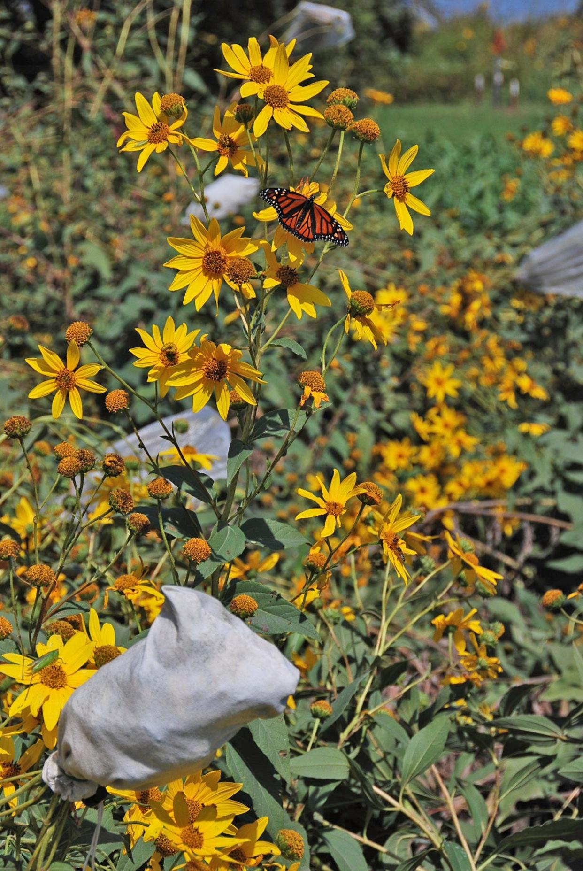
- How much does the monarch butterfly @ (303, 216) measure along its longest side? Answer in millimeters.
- 93 mm
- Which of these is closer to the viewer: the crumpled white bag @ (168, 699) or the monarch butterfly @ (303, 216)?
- The crumpled white bag
